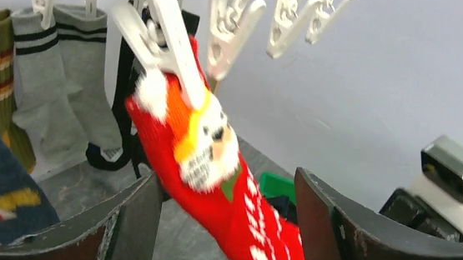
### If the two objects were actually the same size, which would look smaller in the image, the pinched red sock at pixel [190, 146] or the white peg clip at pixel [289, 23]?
the white peg clip

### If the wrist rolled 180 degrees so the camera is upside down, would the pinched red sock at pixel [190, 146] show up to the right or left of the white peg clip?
right

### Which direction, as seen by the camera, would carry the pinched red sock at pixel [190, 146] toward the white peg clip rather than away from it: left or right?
right

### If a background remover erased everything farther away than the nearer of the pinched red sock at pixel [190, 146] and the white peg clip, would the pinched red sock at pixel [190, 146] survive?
yes

